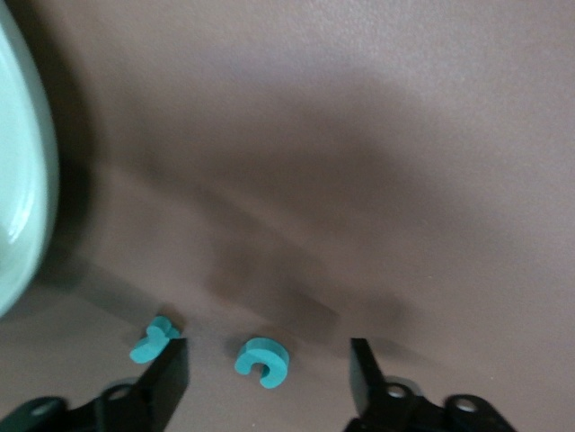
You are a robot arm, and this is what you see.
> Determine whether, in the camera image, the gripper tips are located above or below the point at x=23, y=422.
above
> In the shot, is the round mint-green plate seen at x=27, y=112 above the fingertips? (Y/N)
Y
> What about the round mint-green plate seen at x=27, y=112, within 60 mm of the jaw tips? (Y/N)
N
